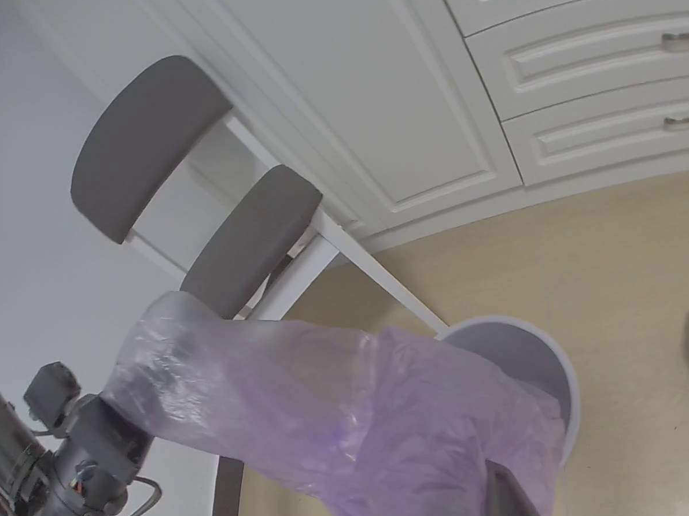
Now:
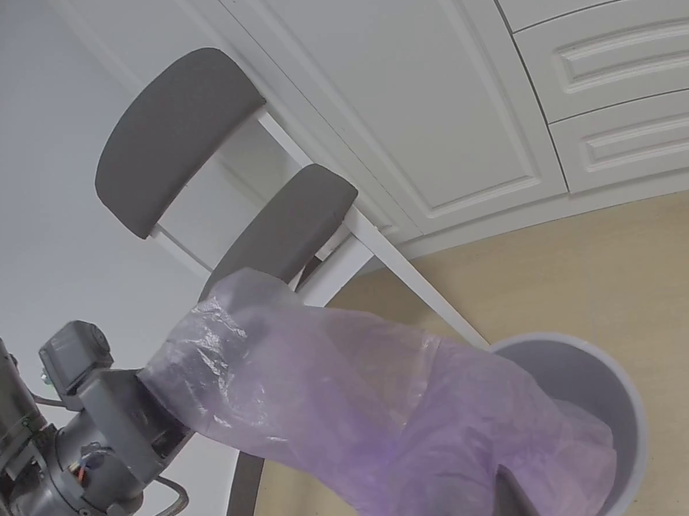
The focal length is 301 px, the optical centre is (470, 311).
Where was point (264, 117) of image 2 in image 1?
[232, 121]
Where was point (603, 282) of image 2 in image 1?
[555, 268]
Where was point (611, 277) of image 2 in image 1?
[564, 264]
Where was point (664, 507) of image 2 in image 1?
[615, 472]
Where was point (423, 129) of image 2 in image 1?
[383, 129]
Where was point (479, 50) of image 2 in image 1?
[433, 55]
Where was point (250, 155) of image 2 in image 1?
[220, 158]
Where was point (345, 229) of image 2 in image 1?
[312, 229]
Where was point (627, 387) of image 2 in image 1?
[560, 360]
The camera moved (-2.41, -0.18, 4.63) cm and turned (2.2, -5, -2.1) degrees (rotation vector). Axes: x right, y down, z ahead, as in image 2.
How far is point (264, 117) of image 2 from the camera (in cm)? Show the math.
Same point in image 1: (232, 121)
Lens distortion: too large to triangulate
Depth by eye ≈ 46.3 cm
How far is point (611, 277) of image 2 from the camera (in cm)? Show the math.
Same point in image 1: (564, 264)
Lens distortion: too large to triangulate
Depth by eye ≈ 59.0 cm
